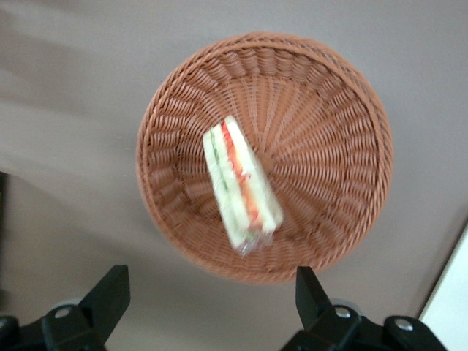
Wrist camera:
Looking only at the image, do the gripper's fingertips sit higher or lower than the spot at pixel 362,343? higher
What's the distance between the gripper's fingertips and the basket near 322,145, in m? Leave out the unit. 0.24
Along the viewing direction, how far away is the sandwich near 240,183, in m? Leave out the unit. 0.29
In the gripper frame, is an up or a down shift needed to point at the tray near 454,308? down
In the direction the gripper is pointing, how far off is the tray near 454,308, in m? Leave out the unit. 0.22
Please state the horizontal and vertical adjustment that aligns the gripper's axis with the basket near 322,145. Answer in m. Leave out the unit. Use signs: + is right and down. +0.12, -0.06
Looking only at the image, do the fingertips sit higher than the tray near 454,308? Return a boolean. true
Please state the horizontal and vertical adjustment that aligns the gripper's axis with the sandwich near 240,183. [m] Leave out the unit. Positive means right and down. +0.02, -0.03
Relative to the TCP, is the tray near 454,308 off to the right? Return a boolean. true
